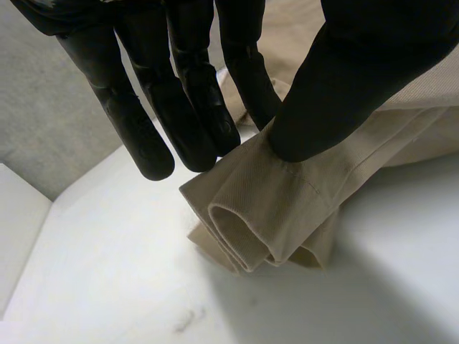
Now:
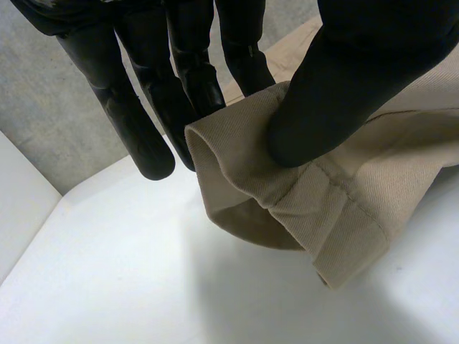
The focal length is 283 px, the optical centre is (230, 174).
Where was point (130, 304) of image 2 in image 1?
[149, 264]
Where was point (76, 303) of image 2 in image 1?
[99, 277]
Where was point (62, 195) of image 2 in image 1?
[52, 201]
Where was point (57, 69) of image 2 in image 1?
[28, 78]
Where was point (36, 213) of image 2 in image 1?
[32, 220]
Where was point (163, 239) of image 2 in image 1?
[164, 213]
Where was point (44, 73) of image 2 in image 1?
[16, 84]
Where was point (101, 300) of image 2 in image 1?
[121, 269]
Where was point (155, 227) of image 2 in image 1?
[155, 206]
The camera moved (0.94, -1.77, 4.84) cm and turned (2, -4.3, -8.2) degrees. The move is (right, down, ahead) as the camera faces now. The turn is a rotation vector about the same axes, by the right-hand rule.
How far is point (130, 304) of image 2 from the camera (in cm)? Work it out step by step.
Match in image 1: (149, 264)
Lens distortion: small
Corrected for the turn = (149, 264) rotated by (-2, 4.3, 8.2) degrees = (158, 262)
Parallax in y = 262 - 304 = -42 px
Pixels from centre = 262 - 174 = 88 px
Depth = (focal length * move down - pixels from centre * move ahead) / parallax = (283 * (-1.77) - 88 * 4.84) / (-42) = (-500.91 - 425.92) / (-42) = -926.83 / (-42) = 22.1 cm
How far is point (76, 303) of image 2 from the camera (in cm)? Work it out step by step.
Match in image 1: (99, 277)
Lens distortion: small
Corrected for the turn = (99, 277) rotated by (-2, 4.3, 8.2) degrees = (109, 267)
Parallax in y = 267 - 303 = -36 px
Pixels from centre = 267 - 174 = 93 px
Depth = (focal length * move down - pixels from centre * move ahead) / parallax = (283 * (-1.77) - 93 * 4.84) / (-36) = (-500.91 - 450.12) / (-36) = -951.03 / (-36) = 26.4 cm
